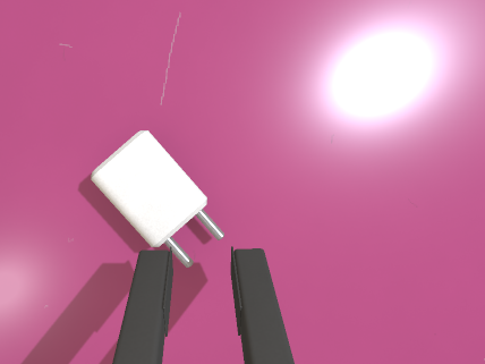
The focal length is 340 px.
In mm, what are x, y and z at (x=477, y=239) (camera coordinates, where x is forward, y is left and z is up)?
(189, -118, -30)

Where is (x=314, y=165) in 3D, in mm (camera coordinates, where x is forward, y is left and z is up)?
(174, -34, 8)

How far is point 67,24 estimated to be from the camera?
0.153 m

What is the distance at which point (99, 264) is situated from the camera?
15.5 cm

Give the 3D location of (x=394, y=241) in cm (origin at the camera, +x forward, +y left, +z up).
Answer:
(18.1, -7.4, -3.0)

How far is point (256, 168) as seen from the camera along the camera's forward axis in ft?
0.555

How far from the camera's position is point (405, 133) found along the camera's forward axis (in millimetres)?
182

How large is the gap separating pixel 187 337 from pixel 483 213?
0.161 meters

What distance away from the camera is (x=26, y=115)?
15.0 cm

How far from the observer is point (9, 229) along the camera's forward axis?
5.83 inches

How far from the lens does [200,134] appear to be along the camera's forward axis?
6.46 inches

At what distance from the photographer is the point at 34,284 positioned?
0.492 feet

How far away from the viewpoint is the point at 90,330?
0.507ft
